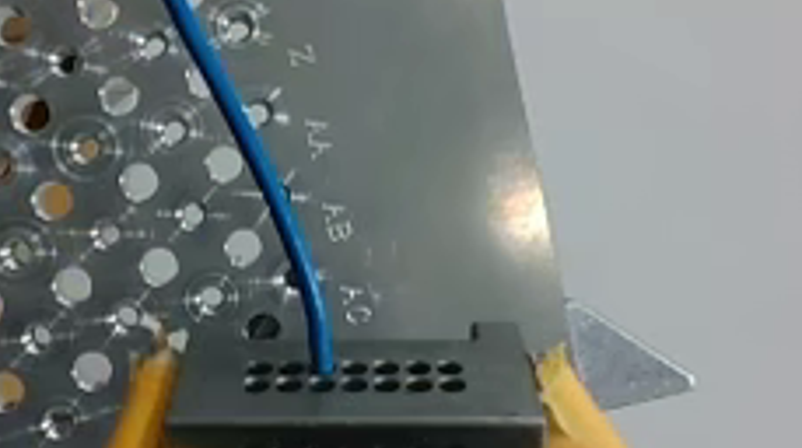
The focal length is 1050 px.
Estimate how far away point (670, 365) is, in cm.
27.7
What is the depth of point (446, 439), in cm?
12.0
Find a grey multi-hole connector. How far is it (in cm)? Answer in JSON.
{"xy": [418, 425], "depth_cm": 12.0}
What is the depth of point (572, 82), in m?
0.273
